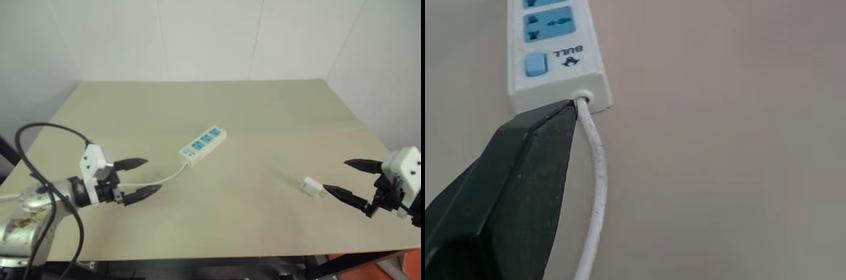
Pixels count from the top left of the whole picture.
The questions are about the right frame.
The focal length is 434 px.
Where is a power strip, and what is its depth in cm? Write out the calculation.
Pixel: (551, 30)
Edges: (507, 41), (594, 27)
Size in pixels = sqrt((594 - 507)**2 + (41 - 27)**2) = 88 px
Actual size ~ 5.5 cm
Distance from the camera = focal length * actual size / size in pixels = 434 * 5.5 / 88 = 27.1 cm
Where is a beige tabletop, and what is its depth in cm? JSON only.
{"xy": [761, 68], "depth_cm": 29.3}
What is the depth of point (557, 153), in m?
0.09
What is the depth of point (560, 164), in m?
0.09
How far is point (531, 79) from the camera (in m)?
0.25
